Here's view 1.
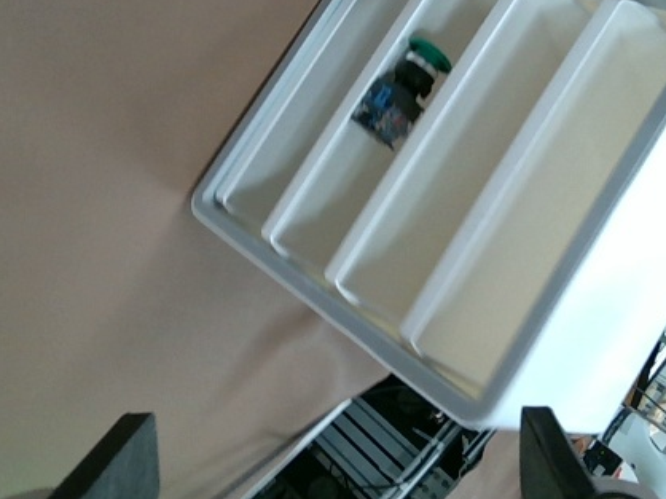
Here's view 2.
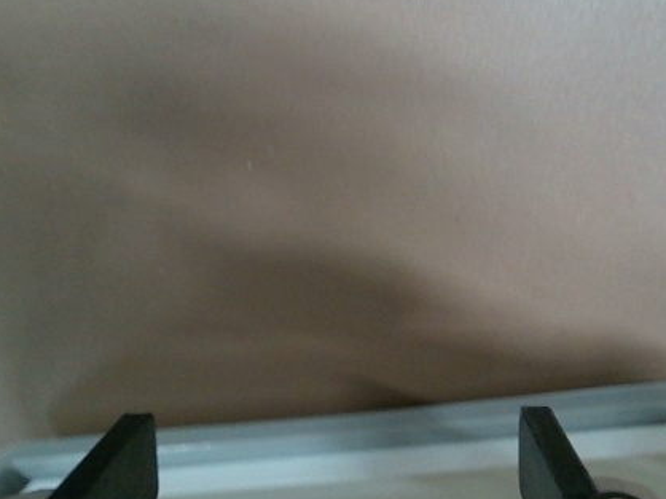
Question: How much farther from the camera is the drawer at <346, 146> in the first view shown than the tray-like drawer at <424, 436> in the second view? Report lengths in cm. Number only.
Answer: 24.6

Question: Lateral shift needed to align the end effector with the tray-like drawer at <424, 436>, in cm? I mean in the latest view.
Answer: right 2.5

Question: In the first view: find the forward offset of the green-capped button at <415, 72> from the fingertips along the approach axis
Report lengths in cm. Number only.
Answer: 29.3

